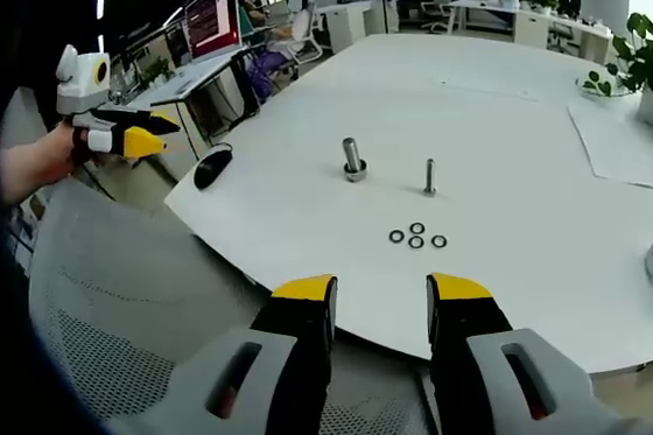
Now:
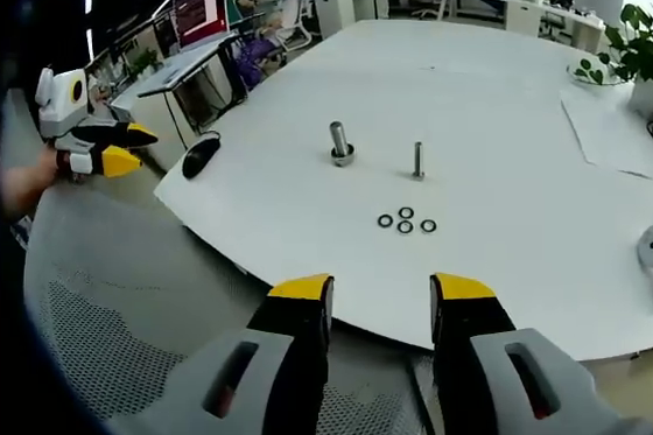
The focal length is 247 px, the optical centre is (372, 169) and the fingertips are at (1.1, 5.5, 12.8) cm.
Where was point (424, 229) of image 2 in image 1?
[435, 245]
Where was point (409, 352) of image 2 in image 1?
[417, 365]
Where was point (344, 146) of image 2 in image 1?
[357, 161]
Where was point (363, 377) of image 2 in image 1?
[369, 387]
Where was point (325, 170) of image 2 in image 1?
[337, 185]
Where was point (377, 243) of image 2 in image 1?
[387, 257]
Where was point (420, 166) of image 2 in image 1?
[431, 182]
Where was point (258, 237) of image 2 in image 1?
[269, 249]
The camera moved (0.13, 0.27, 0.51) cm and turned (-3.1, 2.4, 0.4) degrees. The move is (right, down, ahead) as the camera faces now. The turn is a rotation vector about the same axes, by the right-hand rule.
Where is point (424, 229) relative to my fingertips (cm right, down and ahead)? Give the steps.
Match in image 1: (435, 245)
Lens distortion: small
Without the rotation = (435, 245) rotated by (3.1, -2.4, -0.4) degrees = (424, 230)
Disparity in y = 230 − 229 = 1 px, too small to triangulate
Estimated depth ≈ 28.1 cm
Right of the camera ≈ 6.2 cm
Down from the camera ≈ 7.1 cm
Offset = (right, down, depth) − fingertips = (6.2, 7.1, 28.1) − (1.1, 5.5, 12.8) = (5.1, 1.6, 15.3) cm
Between the fingers? no
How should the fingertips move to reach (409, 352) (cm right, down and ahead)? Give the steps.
Match in image 1: (417, 365)
Lens distortion: too large to triangulate
Estimated depth ≈ 18.8 cm
Right of the camera ≈ 3.6 cm
Down from the camera ≈ 17.7 cm
Offset = (right, down, depth) − fingertips = (3.6, 17.7, 18.8) − (1.1, 5.5, 12.8) = (2.5, 12.2, 6.0) cm
Between the fingers? no
